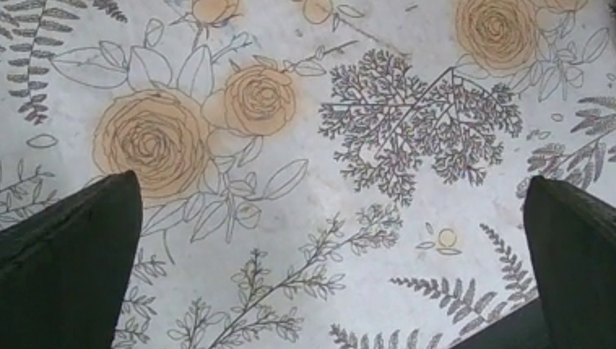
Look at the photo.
How far away does the spot at [46, 2] sit from the point where this was shot? Report lengths in metres. Leave out the unit. 0.239
is the camera less than 0.1 m away from the spot at [376, 276]
(Y/N) N
How far does the camera sit from the spot at [137, 132]? Report lengths in metres. Leave out the unit. 0.245
Not the pixel distance, the real one: how far is the spot at [137, 132] from the spot at [477, 101]? Report lengths in metres. Leave out the unit. 0.133
